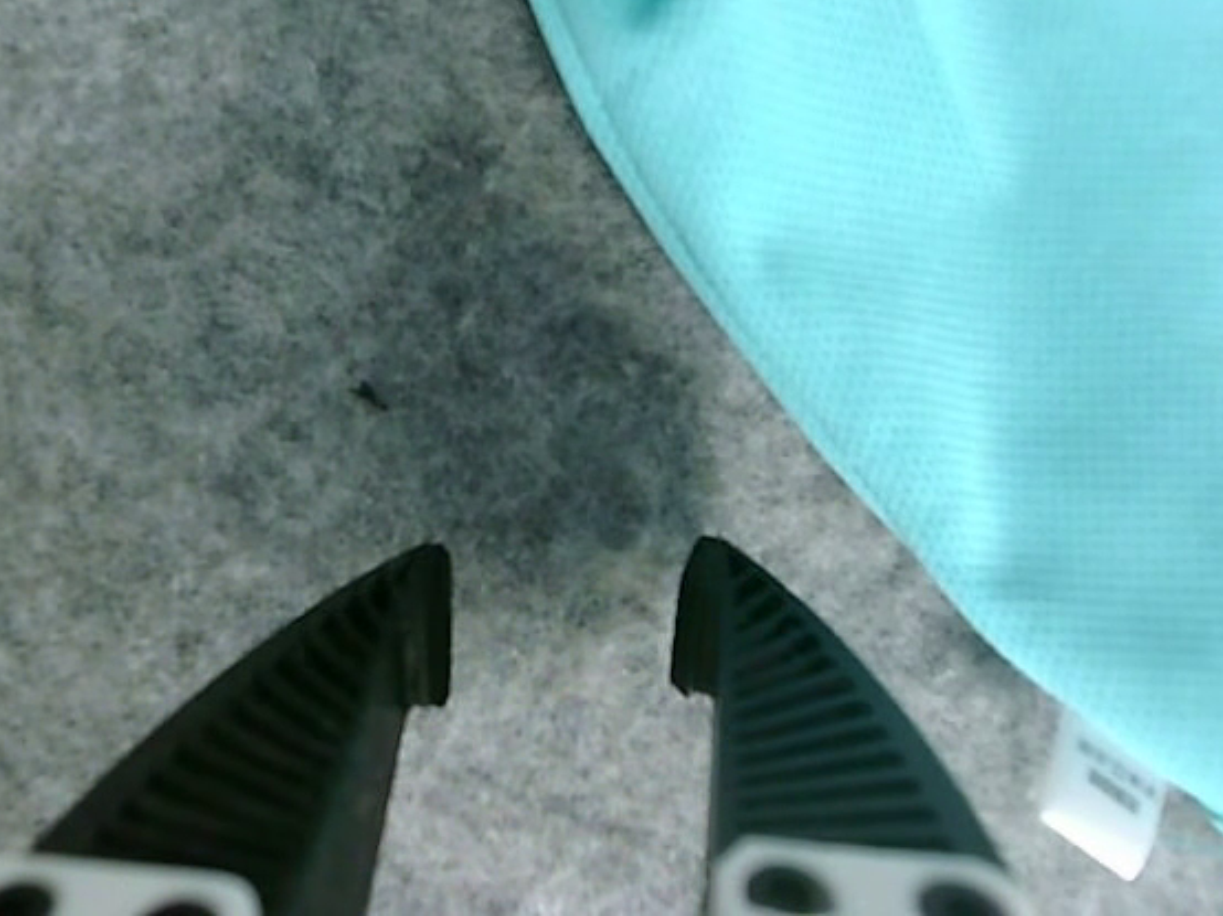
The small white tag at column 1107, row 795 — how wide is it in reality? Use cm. 1.9 cm
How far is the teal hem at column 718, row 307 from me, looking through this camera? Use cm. 13.6 cm
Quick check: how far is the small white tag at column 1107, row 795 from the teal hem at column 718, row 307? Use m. 0.087 m
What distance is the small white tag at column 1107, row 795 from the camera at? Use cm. 13.9 cm
